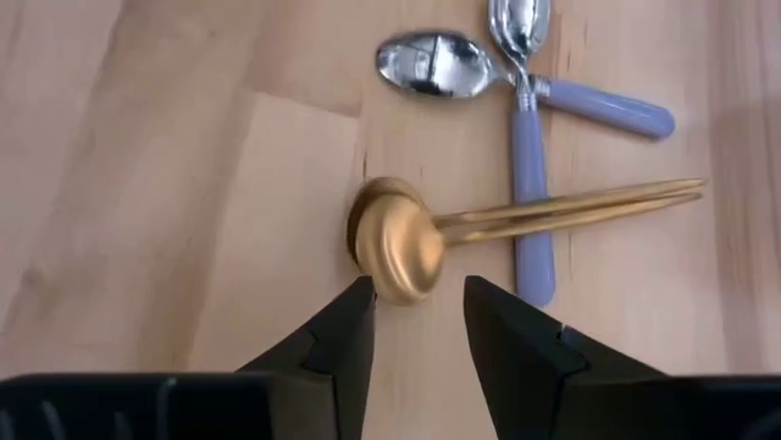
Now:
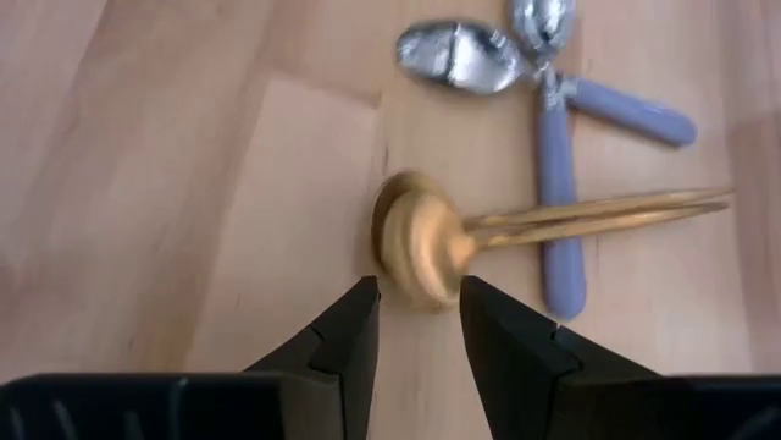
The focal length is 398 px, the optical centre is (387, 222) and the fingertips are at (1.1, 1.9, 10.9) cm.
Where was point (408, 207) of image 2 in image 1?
[380, 209]
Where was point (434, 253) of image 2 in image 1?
[405, 251]
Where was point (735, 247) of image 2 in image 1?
[711, 235]
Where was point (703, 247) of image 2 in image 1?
[678, 236]
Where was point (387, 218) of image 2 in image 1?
[360, 220]
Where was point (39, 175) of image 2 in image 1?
[61, 187]
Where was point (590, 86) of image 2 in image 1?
[564, 85]
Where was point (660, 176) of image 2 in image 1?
[638, 168]
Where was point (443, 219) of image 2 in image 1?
[415, 219]
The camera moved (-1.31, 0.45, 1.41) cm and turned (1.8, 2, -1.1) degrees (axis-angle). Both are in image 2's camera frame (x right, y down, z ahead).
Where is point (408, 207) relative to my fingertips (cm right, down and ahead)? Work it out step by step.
Match in image 1: (380, 209)
Lens distortion: small
With the camera's turn undone = (380, 209) rotated by (-1.8, -2, 1.1) degrees = (366, 221)
Parallax in x = 366 - 408 = -42 px
Pixels from centre = 366 - 387 = -21 px
Depth = (focal length * move right - pixels from centre * move ahead) / parallax = (398 * (-1.31) - (-21) * 1.41) / (-42) = (-521.38 - (-29.61)) / (-42) = -491.77 / (-42) = 11.7 cm
Right of the camera = (x - centre x) * depth / focal length = (408 - 387) * 11.7 / 398 = 0.6 cm
Down from the camera = (y - centre y) * depth / focal length = (207 - 222) * 11.7 / 398 = -0.4 cm
Offset = (right, down, depth) - fingertips = (0.6, -0.4, 11.7) - (1.1, 1.9, 10.9) = (-0.5, -2.3, 0.8) cm
Would closing now pinch that exact spot? no
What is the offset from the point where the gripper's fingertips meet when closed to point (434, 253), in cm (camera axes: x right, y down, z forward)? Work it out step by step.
Match in image 1: (405, 251)
Lens distortion: small
With the camera's turn undone = (405, 251) rotated by (-1.8, -2, 1.1) degrees = (390, 264)
Parallax in x = 390 - 434 = -44 px
Pixels from centre = 390 - 387 = 3 px
Depth = (focal length * move right - pixels from centre * move ahead) / parallax = (398 * (-1.31) - 3 * 1.41) / (-44) = (-521.38 - 4.23) / (-44) = -525.61 / (-44) = 11.9 cm
Right of the camera = (x - centre x) * depth / focal length = (434 - 387) * 11.9 / 398 = 1.4 cm
Down from the camera = (y - centre y) * depth / focal length = (253 - 222) * 11.9 / 398 = 0.9 cm
Offset = (right, down, depth) - fingertips = (1.4, 0.9, 11.9) - (1.1, 1.9, 10.9) = (0.3, -1.0, 1.0) cm
Would closing now pinch that exact spot? maybe
